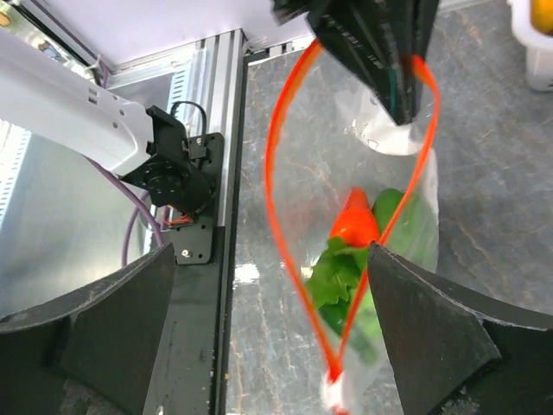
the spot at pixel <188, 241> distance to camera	45.6 cm.
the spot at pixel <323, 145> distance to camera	45.1 cm.
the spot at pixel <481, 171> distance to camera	37.1 cm.
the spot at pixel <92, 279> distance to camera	50.5 cm.
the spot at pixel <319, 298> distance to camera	22.6 cm.
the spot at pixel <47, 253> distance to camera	55.8 cm.
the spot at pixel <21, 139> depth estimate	70.1 cm.
